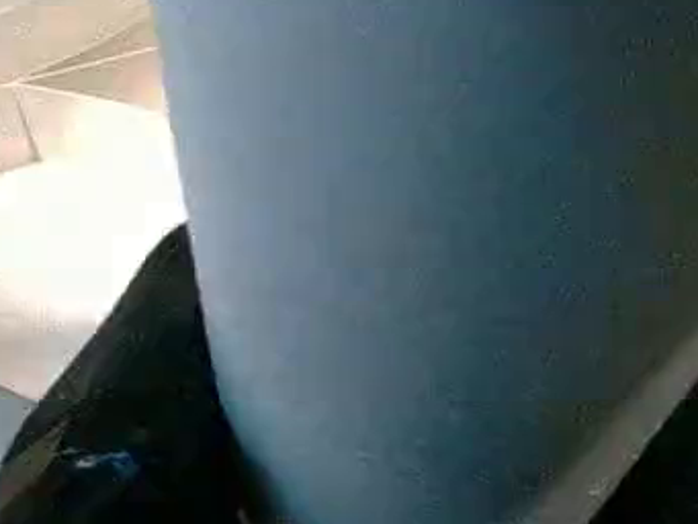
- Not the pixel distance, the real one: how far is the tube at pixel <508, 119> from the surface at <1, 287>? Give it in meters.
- About 0.267 meters apart.
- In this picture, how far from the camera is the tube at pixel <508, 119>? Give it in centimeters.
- About 4.7 centimeters from the camera.
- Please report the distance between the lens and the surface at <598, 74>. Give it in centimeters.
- Looks like 4.4 centimeters.
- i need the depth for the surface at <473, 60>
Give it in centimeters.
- The camera is 4.5 centimeters from the surface at <473, 60>.
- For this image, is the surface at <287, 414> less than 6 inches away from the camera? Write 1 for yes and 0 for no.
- 1
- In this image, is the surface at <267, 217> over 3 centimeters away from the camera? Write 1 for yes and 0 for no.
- 1
